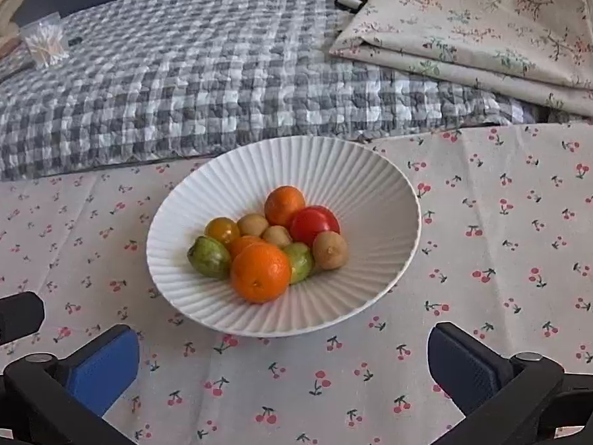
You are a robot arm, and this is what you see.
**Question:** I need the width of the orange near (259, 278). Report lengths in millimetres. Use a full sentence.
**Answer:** A grasp on the orange near (259, 278) requires a jaw opening of about 42 mm.

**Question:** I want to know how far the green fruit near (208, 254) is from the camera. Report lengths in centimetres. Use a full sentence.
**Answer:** The distance from the camera to the green fruit near (208, 254) is 36.1 cm.

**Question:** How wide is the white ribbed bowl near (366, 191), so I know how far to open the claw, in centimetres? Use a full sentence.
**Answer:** Measured across, the white ribbed bowl near (366, 191) comes to 21.1 cm.

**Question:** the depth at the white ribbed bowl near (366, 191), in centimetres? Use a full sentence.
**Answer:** In camera coordinates, the white ribbed bowl near (366, 191) has a depth of 41.0 cm.

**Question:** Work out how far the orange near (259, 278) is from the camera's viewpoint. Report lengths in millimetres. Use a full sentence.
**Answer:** The range from the camera to the orange near (259, 278) is 334 mm.

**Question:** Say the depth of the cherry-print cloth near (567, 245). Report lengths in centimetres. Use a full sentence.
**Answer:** The cherry-print cloth near (567, 245) lies at roughly 35.3 cm from the camera.

